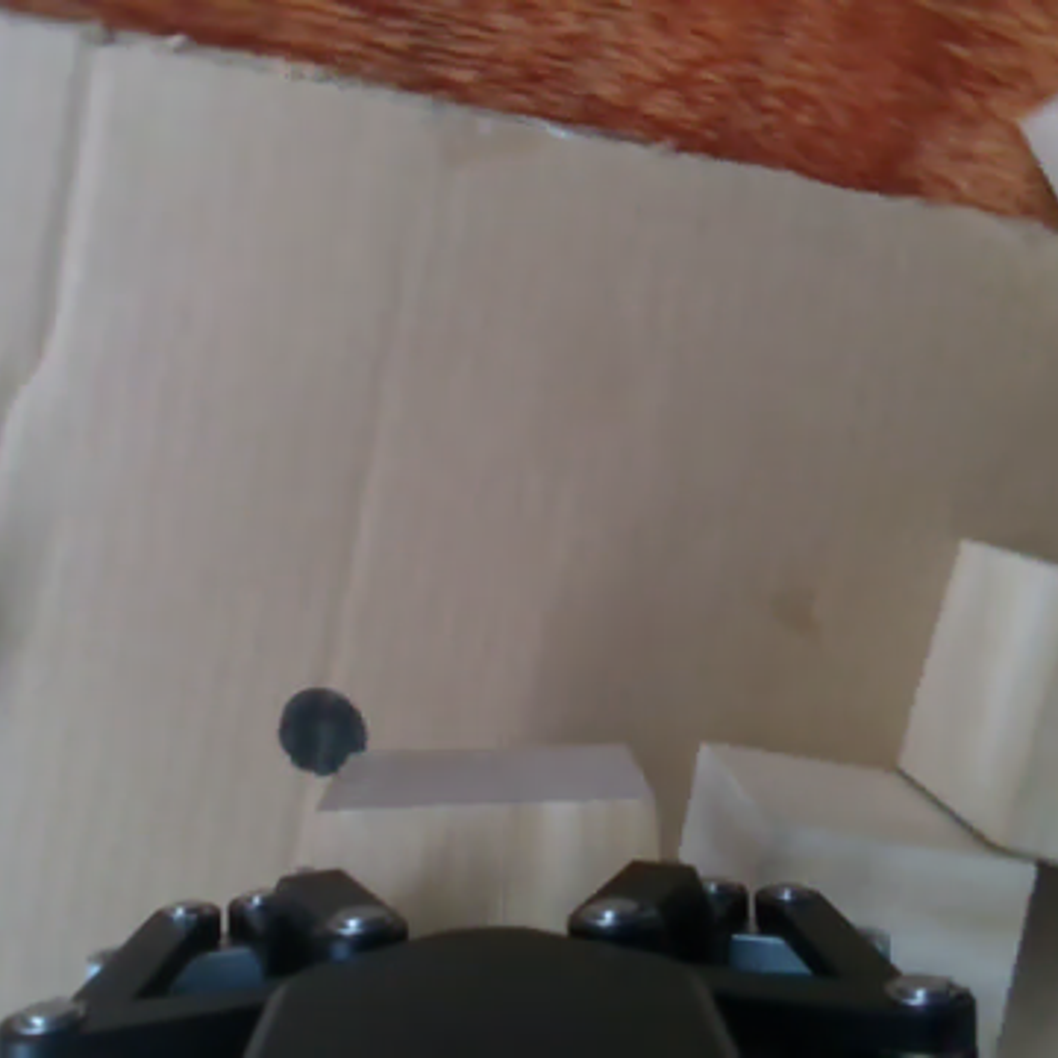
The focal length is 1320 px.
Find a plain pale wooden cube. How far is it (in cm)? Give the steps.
Position in the image: (827, 824)
Opposite edges: (699, 758), (1016, 961)
Size in pixels = √((1016 − 699)² + (961 − 758)²) = 376 px
True size ≈ 8.2 cm
Distance from the camera = focal length × true size ÷ size in pixels = 1320 × 8.2 ÷ 376 = 28.8 cm
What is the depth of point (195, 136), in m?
0.312
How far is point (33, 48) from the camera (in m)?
0.308
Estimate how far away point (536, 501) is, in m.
0.327
